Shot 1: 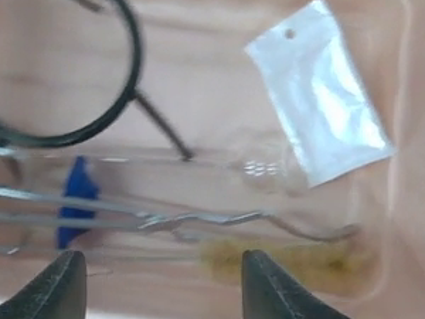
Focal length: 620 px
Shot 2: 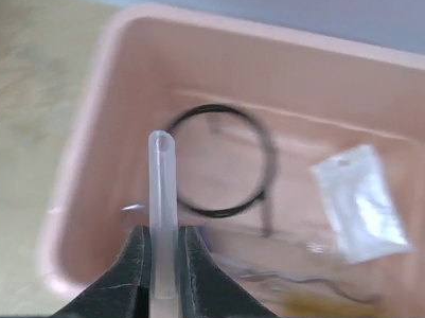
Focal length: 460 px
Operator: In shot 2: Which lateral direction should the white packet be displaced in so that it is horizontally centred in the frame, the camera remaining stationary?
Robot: left
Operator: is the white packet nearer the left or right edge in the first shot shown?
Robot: right
